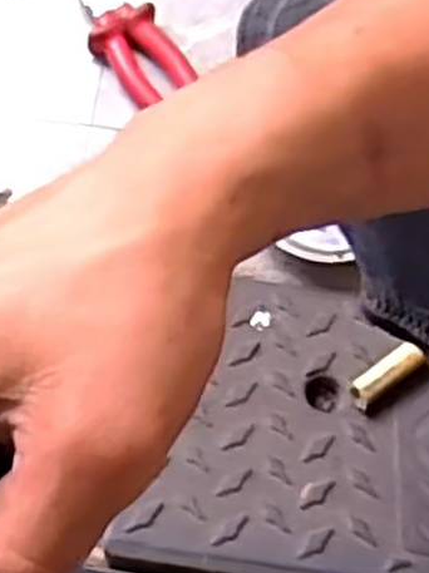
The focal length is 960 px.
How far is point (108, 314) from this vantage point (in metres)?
0.213

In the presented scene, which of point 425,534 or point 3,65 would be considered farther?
point 3,65

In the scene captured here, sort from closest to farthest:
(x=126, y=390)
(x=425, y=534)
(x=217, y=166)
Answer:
1. (x=126, y=390)
2. (x=217, y=166)
3. (x=425, y=534)

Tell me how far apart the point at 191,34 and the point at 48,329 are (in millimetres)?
730

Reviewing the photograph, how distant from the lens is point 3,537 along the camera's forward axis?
0.207 m

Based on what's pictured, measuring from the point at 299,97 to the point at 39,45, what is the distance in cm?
69.3

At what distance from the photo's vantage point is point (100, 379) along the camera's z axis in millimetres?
206

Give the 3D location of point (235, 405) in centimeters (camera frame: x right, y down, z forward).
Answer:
(1.5, 8.9, 72.0)

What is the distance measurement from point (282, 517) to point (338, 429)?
0.086 metres

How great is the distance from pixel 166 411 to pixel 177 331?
0.019 metres

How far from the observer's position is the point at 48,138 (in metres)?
0.856

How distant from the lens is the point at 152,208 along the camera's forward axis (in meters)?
0.230

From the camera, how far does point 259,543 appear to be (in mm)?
656

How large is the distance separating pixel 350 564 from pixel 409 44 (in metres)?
0.467

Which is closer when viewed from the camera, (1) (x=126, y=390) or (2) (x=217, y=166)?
(1) (x=126, y=390)

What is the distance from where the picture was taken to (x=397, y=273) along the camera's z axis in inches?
16.30

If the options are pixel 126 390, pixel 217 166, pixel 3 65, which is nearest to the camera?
pixel 126 390

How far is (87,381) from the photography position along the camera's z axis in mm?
205

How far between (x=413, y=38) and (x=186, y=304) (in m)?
0.100

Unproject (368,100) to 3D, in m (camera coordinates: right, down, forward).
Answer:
(0.039, -0.047, 0.255)

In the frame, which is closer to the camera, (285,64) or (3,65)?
(285,64)

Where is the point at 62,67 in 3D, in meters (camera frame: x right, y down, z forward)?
(-0.140, -0.201, 0.879)

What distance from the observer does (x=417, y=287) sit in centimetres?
41.3
